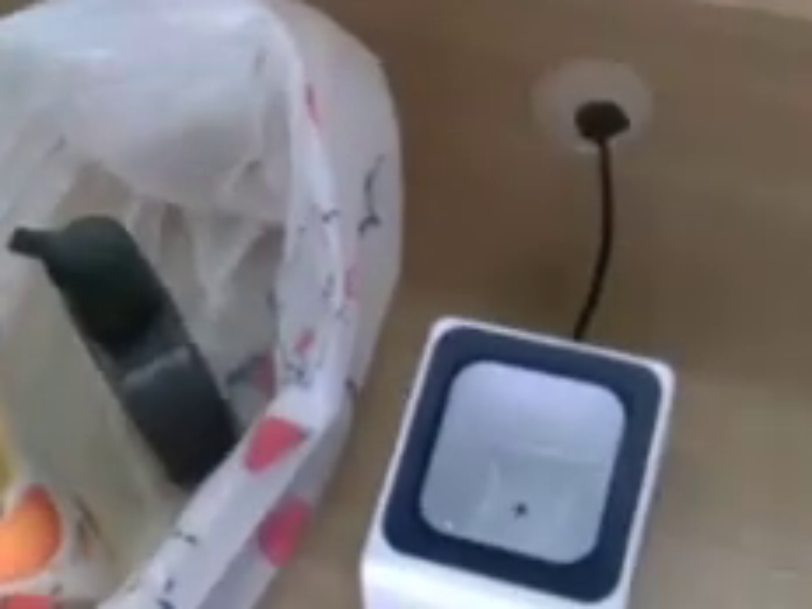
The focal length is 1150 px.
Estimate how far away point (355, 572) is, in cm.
45.5
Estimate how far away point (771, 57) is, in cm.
56.5
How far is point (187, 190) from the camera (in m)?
0.533
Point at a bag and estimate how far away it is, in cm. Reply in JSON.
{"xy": [166, 99], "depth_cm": 50.4}
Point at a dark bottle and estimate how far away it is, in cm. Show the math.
Pixel: (96, 267)
Edge pixels: (97, 363), (175, 309)
Apparent size = sqrt((175 - 97)^2 + (363 - 309)^2) = 95 px
True size: about 3.3 cm
Distance from the camera = focal length * true size / apparent size = 1150 * 3.3 / 95 = 39.9 cm
